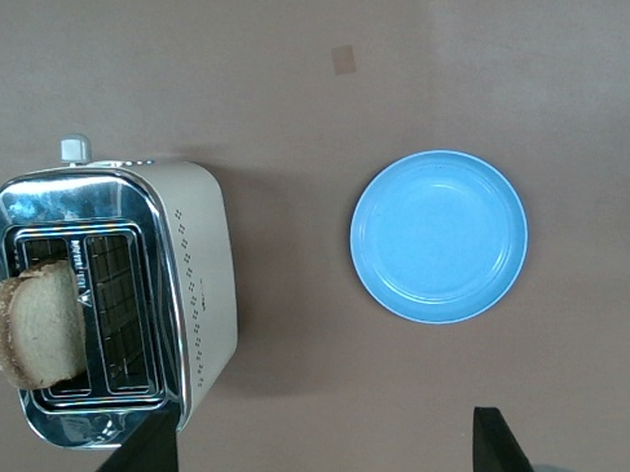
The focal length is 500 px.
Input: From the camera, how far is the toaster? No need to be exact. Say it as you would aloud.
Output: Forty-one centimetres.
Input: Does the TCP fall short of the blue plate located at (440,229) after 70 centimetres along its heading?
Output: No.
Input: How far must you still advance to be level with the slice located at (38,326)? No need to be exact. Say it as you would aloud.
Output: Twenty-three centimetres.
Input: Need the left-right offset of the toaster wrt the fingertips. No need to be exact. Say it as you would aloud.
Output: Seventeen centimetres left.
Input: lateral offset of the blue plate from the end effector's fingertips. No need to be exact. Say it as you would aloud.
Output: Ten centimetres right.
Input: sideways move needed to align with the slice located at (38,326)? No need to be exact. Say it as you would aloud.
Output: Twenty-five centimetres left.
